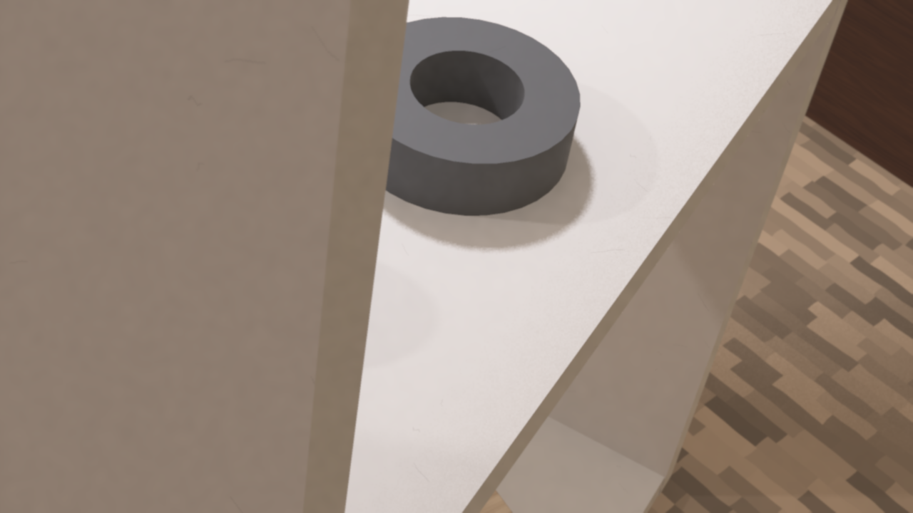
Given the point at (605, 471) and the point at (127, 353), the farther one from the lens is the point at (605, 471).
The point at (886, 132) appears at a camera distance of 216 centimeters.
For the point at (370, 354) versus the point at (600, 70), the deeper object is the point at (600, 70).
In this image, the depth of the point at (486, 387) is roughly 38 centimeters.
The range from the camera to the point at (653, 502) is 73 centimeters.
